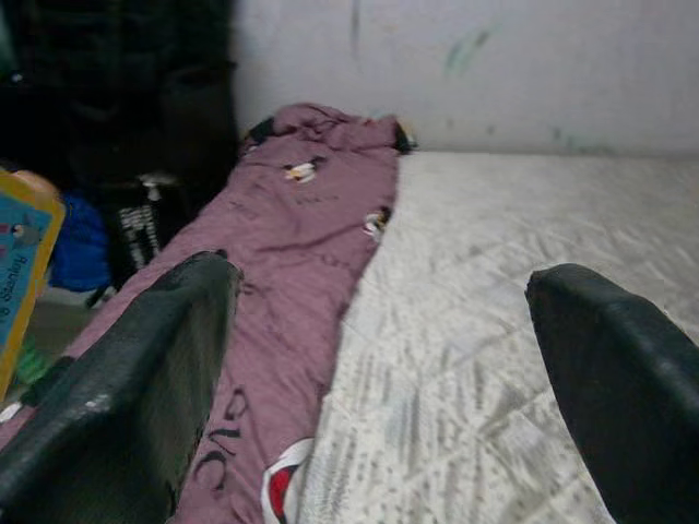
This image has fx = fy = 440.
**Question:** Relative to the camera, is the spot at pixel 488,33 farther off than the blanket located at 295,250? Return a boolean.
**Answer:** True

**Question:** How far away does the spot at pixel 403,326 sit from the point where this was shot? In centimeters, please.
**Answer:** 67 centimeters

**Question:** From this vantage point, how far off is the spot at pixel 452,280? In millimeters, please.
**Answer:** 762 millimeters

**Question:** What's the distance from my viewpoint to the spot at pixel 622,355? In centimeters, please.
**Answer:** 7 centimeters

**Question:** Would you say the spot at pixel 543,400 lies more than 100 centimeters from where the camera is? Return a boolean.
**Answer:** False

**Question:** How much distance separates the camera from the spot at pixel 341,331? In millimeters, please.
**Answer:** 658 millimeters

